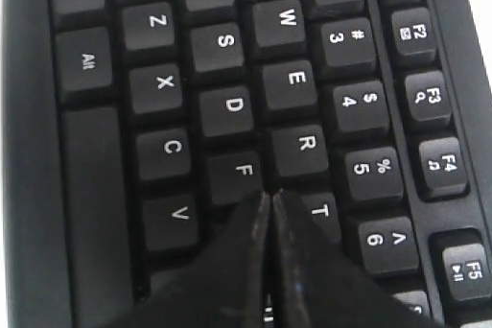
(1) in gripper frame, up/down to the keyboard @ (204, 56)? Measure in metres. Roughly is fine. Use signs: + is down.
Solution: -0.04
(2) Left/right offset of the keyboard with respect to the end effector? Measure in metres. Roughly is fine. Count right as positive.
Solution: -0.02
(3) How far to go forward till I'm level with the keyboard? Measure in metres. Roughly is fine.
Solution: 0.03
